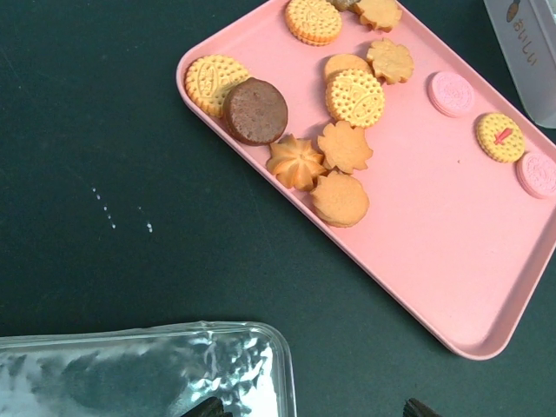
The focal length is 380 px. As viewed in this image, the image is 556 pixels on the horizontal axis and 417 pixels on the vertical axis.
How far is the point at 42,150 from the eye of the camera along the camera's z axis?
0.24 meters

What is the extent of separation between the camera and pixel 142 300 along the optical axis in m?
0.23

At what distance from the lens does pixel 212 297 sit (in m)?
0.23

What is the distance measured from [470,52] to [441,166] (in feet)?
0.47

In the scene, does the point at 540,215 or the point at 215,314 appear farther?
the point at 540,215

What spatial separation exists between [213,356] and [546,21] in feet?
1.27

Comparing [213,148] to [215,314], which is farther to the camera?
[213,148]

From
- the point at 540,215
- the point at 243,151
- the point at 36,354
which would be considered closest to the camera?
the point at 36,354

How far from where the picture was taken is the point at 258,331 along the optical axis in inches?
8.90

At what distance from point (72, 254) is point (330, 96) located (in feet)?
0.65

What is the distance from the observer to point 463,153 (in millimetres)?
307

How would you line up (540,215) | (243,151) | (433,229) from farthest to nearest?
(540,215) > (433,229) > (243,151)

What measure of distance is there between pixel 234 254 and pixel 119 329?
0.251 ft

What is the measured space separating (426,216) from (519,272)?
0.290 ft

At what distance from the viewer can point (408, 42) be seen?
0.33m

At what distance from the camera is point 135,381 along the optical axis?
0.21 meters

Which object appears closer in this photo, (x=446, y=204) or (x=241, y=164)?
(x=241, y=164)

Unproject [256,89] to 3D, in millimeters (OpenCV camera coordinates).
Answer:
(-14, -78, 253)

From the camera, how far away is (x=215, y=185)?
0.26 m

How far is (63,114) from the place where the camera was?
0.837 ft

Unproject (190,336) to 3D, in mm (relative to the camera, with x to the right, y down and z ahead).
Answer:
(-49, 73, 219)

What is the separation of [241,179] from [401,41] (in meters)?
0.20

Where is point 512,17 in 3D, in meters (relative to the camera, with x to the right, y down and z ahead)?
(0.232, -0.189, 0.351)
